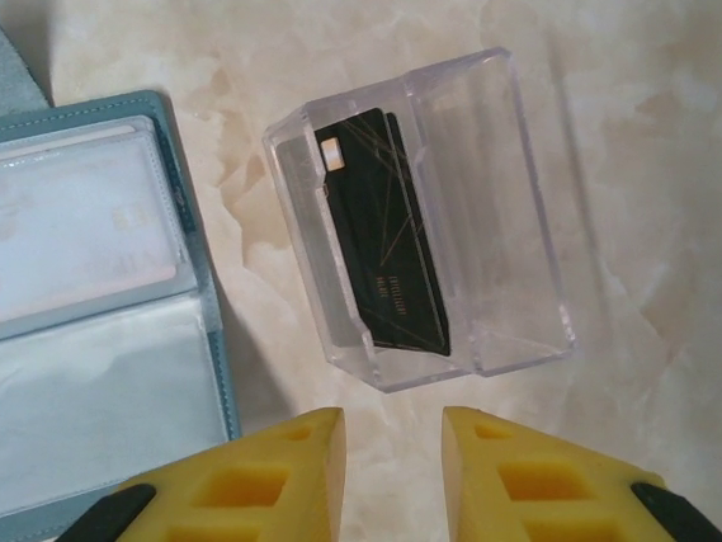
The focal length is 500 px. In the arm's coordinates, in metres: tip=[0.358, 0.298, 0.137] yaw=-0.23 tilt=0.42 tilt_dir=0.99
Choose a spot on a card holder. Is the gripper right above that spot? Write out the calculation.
Card holder: pixel (108, 382)
Spot straight below the gripper: (352, 314)
Error right in the picture ≈ -0.094 m
Error up in the picture ≈ -0.023 m
Picture right, in the arm's axes = (cos(yaw), sin(yaw)) = (cos(-0.23), sin(-0.23)) = (0.974, -0.228)
Picture up, in the arm's axes = (-sin(yaw), cos(yaw)) = (0.228, 0.974)
Move = error right × picture right + error up × picture up = -0.094 × (0.974, -0.228) + (-0.023) × (0.228, 0.974) = (-0.097, -0.001) m
Target = tip + move = (0.358, 0.298) + (-0.097, -0.001) = (0.261, 0.297) m
Distance to move = √((-0.097)² + (-0.001)²) = 0.097 m
Lined up (within 0.02 m)? 0.097 ≥ 0.02, so no
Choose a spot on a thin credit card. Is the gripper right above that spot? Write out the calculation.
Thin credit card: pixel (80, 230)
Spot straight below the gripper: (352, 314)
Error right in the picture ≈ -0.103 m
Error up in the picture ≈ 0.035 m
Picture right, in the arm's axes = (cos(yaw), sin(yaw)) = (cos(-0.23), sin(-0.23)) = (0.974, -0.228)
Picture up, in the arm's axes = (-sin(yaw), cos(yaw)) = (0.228, 0.974)
Move = error right × picture right + error up × picture up = -0.103 × (0.974, -0.228) + 0.035 × (0.228, 0.974) = (-0.092, 0.058) m
Target = tip + move = (0.358, 0.298) + (-0.092, 0.058) = (0.266, 0.356) m
Distance to move = √((-0.092)² + 0.058²) = 0.109 m
Lined up (within 0.02 m)? 0.109 ≥ 0.02, so no
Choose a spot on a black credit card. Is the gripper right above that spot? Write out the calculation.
Black credit card: pixel (376, 215)
Spot straight below the gripper: (352, 314)
Error right in the picture ≈ 0.007 m
Error up in the picture ≈ 0.040 m
Picture right, in the arm's axes = (cos(yaw), sin(yaw)) = (cos(-0.23), sin(-0.23)) = (0.974, -0.228)
Picture up, in the arm's axes = (-sin(yaw), cos(yaw)) = (0.228, 0.974)
Move = error right × picture right + error up × picture up = 0.007 × (0.974, -0.228) + 0.040 × (0.228, 0.974) = (0.016, 0.037) m
Target = tip + move = (0.358, 0.298) + (0.016, 0.037) = (0.374, 0.335) m
Distance to move = √(0.016² + 0.037²) = 0.040 m
Lined up (within 0.02 m)? 0.040 ≥ 0.02, so no
